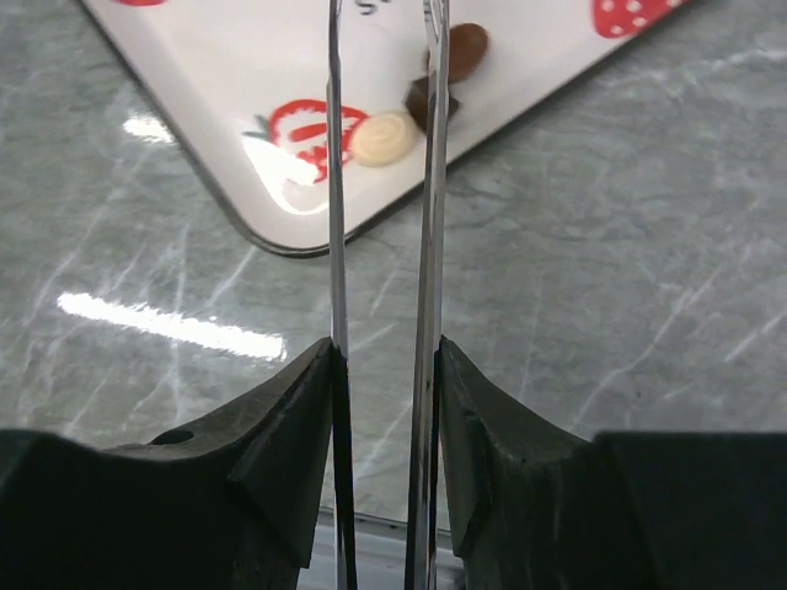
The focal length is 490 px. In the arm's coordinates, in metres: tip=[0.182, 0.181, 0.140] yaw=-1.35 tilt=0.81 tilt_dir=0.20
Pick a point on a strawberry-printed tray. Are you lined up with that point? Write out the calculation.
Strawberry-printed tray: at (234, 70)
Where the gripper would land if lowered straight down: (392, 309)
Offset right in the image ≈ -0.087 m
Offset up in the image ≈ 0.133 m
Image right, in the arm's axes = (cos(yaw), sin(yaw)) = (cos(-1.35), sin(-1.35)) = (0.219, -0.976)
Image up, in the arm's axes = (-sin(yaw), cos(yaw)) = (0.976, 0.219)
Move = offset right × image right + offset up × image up = -0.087 × (0.219, -0.976) + 0.133 × (0.976, 0.219) = (0.111, 0.114) m
Goal = tip + move = (0.182, 0.181) + (0.111, 0.114) = (0.293, 0.295) m
Distance to move = √(0.111² + 0.114²) = 0.159 m
Lined up (within 0.02 m)? 0.159 ≥ 0.02, so no
